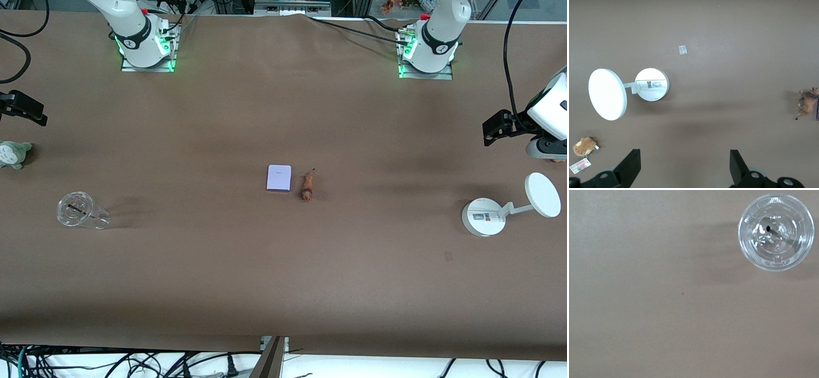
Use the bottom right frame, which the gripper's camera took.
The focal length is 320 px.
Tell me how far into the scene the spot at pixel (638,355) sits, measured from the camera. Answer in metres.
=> 0.617 metres
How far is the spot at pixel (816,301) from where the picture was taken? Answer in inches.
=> 21.8 inches
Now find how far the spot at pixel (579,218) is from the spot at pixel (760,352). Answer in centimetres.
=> 39.5 centimetres
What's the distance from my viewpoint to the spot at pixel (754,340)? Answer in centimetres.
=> 58.0 centimetres
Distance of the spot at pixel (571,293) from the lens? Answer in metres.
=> 0.619 metres
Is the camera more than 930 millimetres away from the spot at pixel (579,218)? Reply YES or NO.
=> NO
